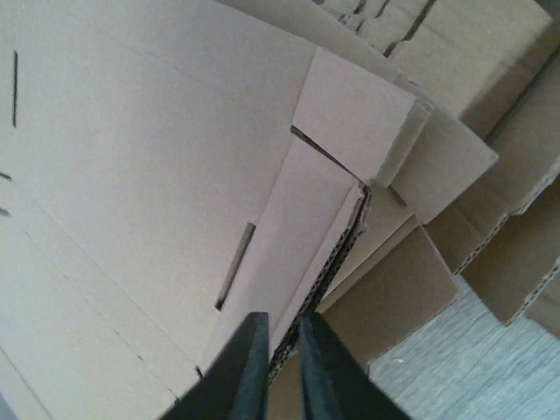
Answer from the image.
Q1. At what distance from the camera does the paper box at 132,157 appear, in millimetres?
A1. Approximately 171 millimetres

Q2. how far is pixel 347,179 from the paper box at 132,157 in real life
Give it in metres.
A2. Approximately 0.117 metres

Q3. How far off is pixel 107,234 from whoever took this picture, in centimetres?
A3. Approximately 19.6 centimetres

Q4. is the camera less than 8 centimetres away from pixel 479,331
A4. No

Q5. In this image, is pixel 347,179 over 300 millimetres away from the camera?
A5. No

